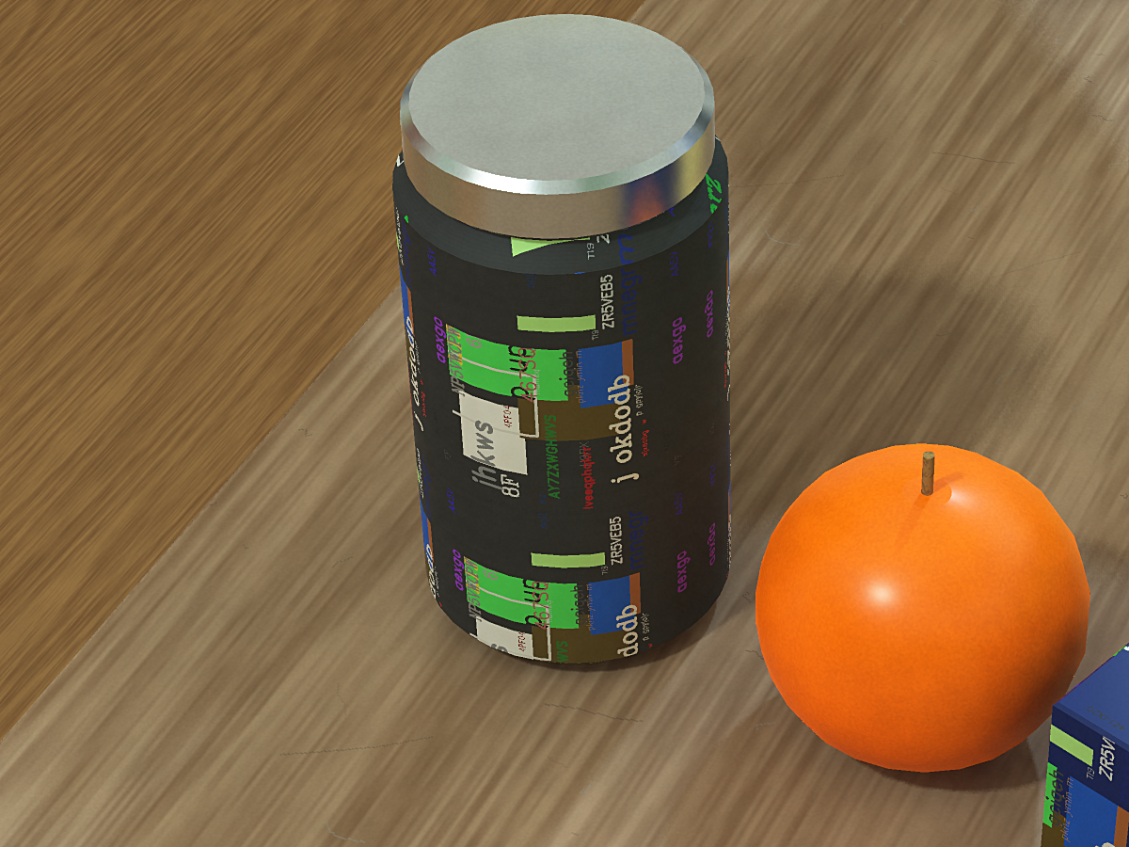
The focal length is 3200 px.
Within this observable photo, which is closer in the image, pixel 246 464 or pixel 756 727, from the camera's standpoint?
pixel 756 727

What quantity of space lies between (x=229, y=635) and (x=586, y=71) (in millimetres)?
164

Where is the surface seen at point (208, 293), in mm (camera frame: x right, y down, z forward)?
(-259, -95, 2324)

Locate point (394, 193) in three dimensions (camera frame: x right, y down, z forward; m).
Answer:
(-0.036, -0.049, 0.674)

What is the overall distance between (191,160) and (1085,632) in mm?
1836

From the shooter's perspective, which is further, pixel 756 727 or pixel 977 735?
pixel 756 727

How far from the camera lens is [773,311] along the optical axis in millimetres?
827

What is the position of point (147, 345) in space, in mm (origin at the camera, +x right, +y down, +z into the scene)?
(-298, -55, 2279)

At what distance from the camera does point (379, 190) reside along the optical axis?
241.4 centimetres

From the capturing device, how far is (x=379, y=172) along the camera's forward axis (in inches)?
95.76

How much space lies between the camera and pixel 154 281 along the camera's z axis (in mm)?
2337

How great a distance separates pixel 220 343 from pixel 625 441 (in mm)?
1617

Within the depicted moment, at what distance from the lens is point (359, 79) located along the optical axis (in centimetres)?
253.2

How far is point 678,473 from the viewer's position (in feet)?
2.285

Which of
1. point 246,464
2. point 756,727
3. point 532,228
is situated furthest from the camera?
point 246,464

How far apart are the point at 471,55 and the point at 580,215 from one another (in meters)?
0.054

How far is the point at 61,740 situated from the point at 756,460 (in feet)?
0.601

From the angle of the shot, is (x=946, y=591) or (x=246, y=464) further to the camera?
(x=246, y=464)

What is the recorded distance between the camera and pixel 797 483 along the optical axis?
774mm

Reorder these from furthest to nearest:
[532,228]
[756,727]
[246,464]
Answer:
[246,464] → [756,727] → [532,228]

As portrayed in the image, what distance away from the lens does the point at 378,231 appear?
2.375 m

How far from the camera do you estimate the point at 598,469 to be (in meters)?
0.685

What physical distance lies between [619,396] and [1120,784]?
132 mm
